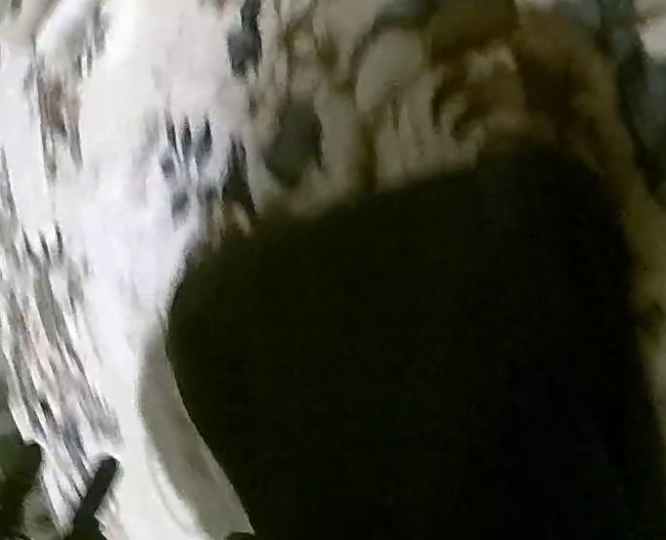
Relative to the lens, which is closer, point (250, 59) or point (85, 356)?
point (250, 59)

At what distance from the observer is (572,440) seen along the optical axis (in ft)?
0.65

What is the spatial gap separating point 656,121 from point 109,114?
0.43m

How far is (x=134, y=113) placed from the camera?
1.497 ft

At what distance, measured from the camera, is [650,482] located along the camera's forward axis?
0.657 feet

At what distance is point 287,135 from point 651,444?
0.793 ft

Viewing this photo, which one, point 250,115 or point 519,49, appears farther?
point 250,115

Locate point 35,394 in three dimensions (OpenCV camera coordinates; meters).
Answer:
(-0.455, 0.161, 0.824)

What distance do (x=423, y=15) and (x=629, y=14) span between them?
0.10 meters

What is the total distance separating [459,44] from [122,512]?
613mm

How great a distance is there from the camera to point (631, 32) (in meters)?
0.20

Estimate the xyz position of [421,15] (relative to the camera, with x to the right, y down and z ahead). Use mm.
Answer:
(35, -119, 261)

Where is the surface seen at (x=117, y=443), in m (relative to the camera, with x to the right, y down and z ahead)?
(-0.231, 0.168, 0.589)

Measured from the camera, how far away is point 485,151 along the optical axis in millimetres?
246

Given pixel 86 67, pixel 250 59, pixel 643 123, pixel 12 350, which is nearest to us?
pixel 643 123

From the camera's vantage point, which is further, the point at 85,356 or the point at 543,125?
the point at 85,356

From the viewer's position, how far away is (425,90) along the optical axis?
10.39 inches

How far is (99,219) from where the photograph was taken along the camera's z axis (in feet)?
1.72

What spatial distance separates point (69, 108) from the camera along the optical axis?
21.87 inches

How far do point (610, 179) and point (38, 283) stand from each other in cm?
68.5

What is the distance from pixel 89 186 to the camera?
1.750 ft

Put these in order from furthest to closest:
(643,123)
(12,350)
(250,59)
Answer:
(12,350) > (250,59) > (643,123)

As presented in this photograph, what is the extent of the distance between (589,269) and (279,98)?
20.3cm
